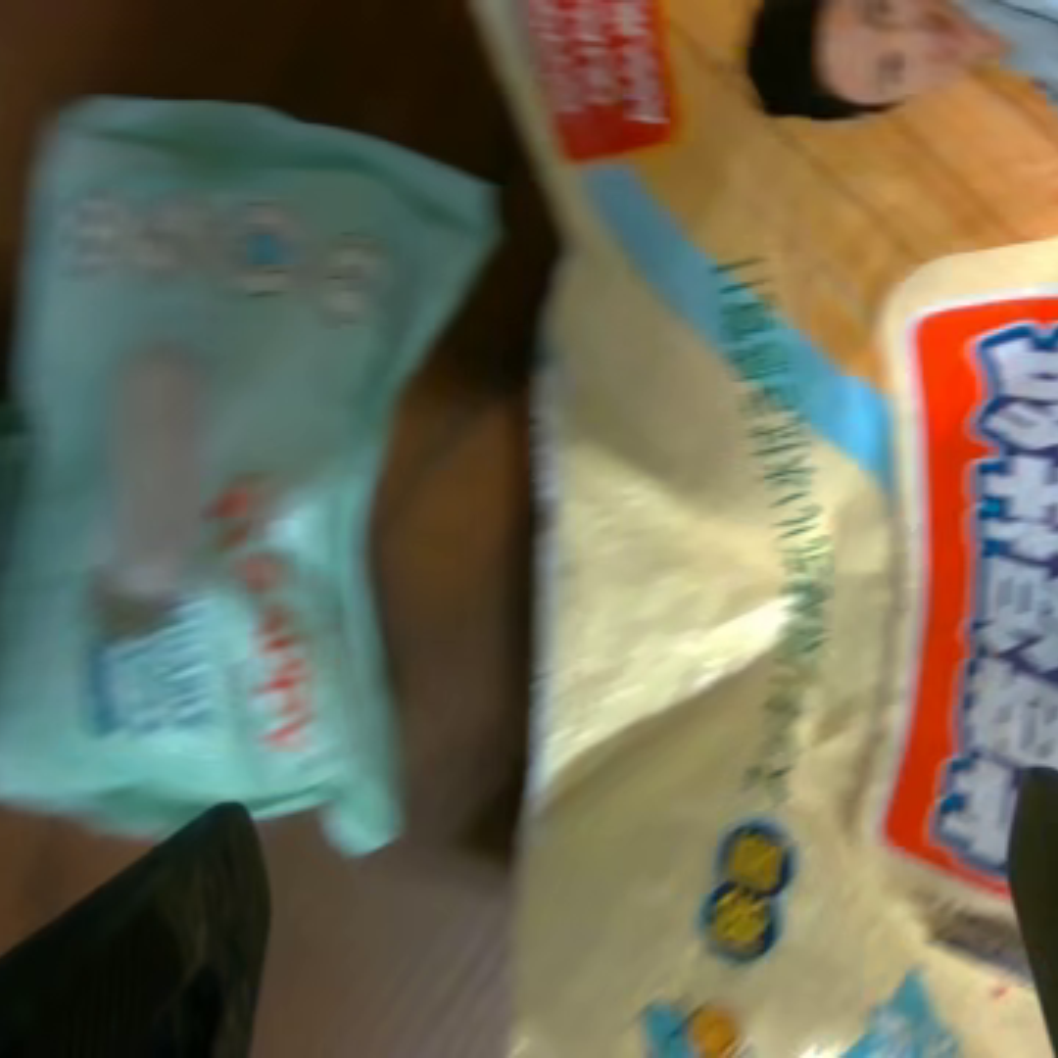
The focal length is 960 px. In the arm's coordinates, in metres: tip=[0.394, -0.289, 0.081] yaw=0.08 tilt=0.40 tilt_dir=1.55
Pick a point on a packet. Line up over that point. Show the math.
Packet: at (927, 407)
Spot straight below the gripper: (599, 714)
Offset right in the picture ≈ 0.043 m
Offset up in the picture ≈ 0.050 m
Picture right, in the arm's axes = (cos(yaw), sin(yaw)) = (cos(0.08), sin(0.08)) = (0.997, 0.080)
Picture up, in the arm's axes = (-sin(yaw), cos(yaw)) = (-0.080, 0.997)
Move = offset right × picture right + offset up × picture up = 0.043 × (0.997, 0.080) + 0.050 × (-0.080, 0.997) = (0.039, 0.053) m
Target = tip + move = (0.394, -0.289) + (0.039, 0.053) = (0.433, -0.236) m
Distance to move = √(0.039² + 0.053²) = 0.066 m
Lined up to begin with (within 0.02 m)? 0.066 ≥ 0.02, so no
